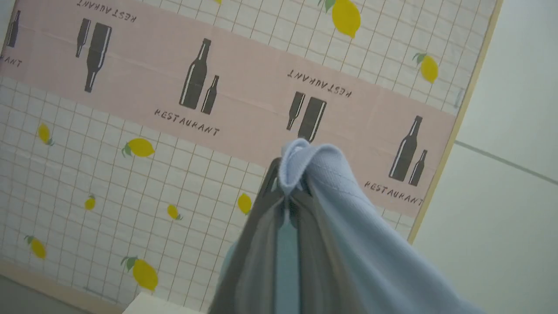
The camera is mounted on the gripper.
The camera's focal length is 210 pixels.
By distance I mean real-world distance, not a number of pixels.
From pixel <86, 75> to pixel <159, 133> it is 24 cm.
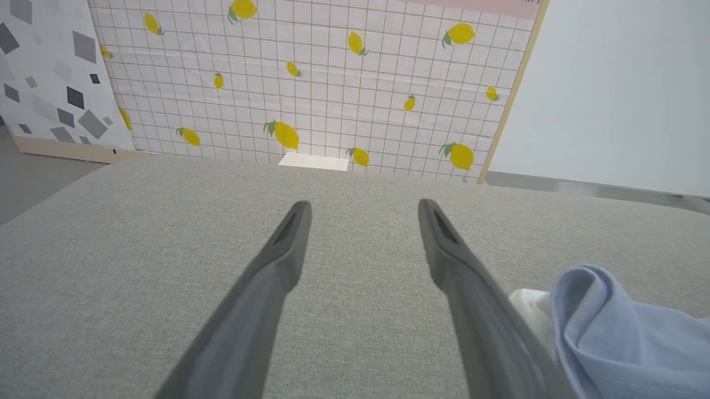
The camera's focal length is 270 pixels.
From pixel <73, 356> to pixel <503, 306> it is 25 cm.
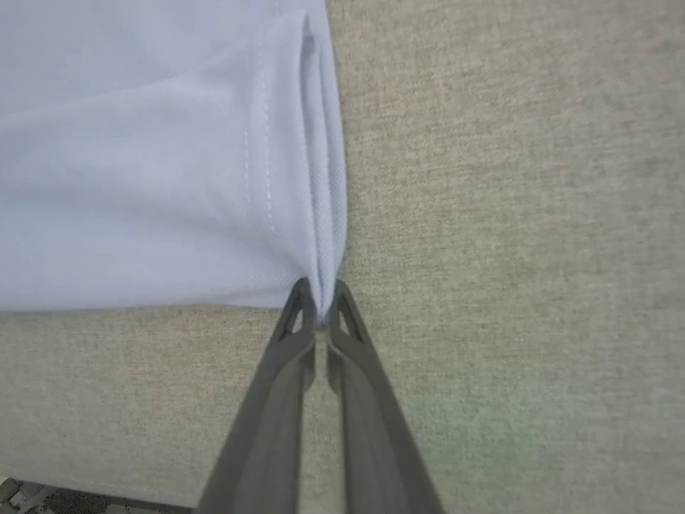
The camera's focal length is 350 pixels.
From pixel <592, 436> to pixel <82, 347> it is 18 cm.
